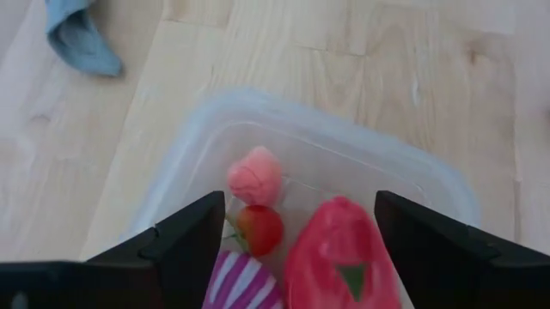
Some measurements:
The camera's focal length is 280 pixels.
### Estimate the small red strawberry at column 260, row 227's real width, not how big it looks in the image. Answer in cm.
Probably around 2.3cm.

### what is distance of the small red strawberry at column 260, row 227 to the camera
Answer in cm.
The small red strawberry at column 260, row 227 sits about 13.3cm away.

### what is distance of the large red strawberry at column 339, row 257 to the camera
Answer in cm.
Approximately 12.0cm.

